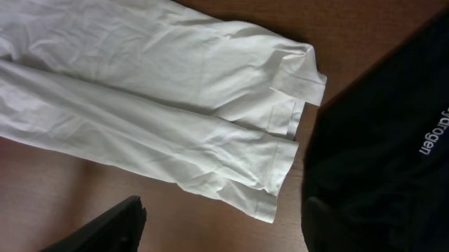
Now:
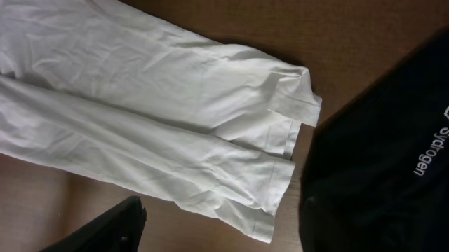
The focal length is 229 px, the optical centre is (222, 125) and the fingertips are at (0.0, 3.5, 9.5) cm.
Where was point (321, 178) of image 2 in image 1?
[324, 159]
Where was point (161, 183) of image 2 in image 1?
[162, 164]
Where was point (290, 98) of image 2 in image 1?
[293, 76]
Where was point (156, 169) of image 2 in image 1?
[157, 151]
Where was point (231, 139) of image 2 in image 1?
[233, 120]
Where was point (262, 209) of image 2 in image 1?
[265, 190]
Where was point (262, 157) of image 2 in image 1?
[265, 137]
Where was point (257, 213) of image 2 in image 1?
[259, 193]
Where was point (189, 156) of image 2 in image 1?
[191, 137]
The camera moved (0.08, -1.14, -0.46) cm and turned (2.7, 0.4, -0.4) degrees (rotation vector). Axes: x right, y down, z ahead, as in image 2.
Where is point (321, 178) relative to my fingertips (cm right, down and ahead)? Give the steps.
Same point in image 1: (324, 159)
Lens distortion: small
With the camera's turn undone = (324, 159) rotated by (-2.7, -0.4, 0.4) degrees = (323, 171)
Parallax in y = 171 - 178 = -7 px, too small to triangulate
Depth ≈ 28.2 cm
Right of the camera = (x - centre x) * depth / focal length = (321 - 222) * 28.2 / 229 = 12.2 cm
Down from the camera = (y - centre y) * depth / focal length = (178 - 125) * 28.2 / 229 = 6.5 cm
From the fingertips = (right, down, depth) - fingertips = (12.2, 6.5, 28.2) - (0.0, 3.5, 9.5) = (12.2, 3.0, 18.7) cm
If I closed now, would that point be between the fingertips? no
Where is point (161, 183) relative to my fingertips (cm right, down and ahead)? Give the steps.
Same point in image 1: (162, 164)
Lens distortion: small
With the camera's turn undone = (162, 164) rotated by (-2.7, -0.4, 0.4) degrees = (159, 175)
Parallax in y = 175 - 183 = -8 px, too small to triangulate
Depth ≈ 33.0 cm
Right of the camera = (x - centre x) * depth / focal length = (161 - 222) * 33.0 / 229 = -8.8 cm
Down from the camera = (y - centre y) * depth / focal length = (183 - 125) * 33.0 / 229 = 8.4 cm
From the fingertips = (right, down, depth) - fingertips = (-8.8, 8.4, 33.0) - (0.0, 3.5, 9.5) = (-8.8, 4.9, 23.5) cm
If I closed now, would that point be between the fingertips? no
